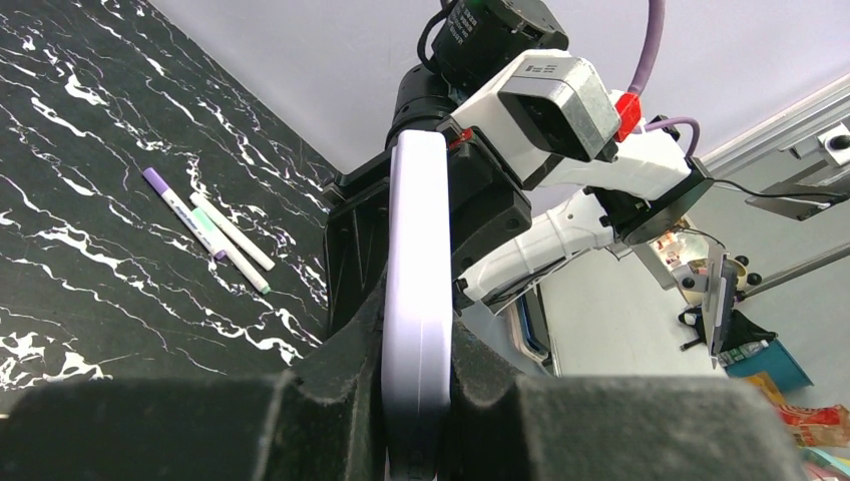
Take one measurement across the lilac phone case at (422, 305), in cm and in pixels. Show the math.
Real span ~ 1.2 cm
Endpoints: (384, 305), (452, 306)
Span in pixels = sqrt((452 - 384)**2 + (306 - 305)**2) = 68 px
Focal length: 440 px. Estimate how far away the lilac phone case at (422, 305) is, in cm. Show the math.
Distance = focal length * real span / span in pixels = 440 * 1.2 / 68 = 7.8 cm
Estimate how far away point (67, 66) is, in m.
0.47
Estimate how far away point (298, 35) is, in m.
0.67
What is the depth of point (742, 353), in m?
2.12
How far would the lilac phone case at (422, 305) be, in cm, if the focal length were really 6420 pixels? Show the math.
Distance = focal length * real span / span in pixels = 6420 * 1.2 / 68 = 113.3 cm
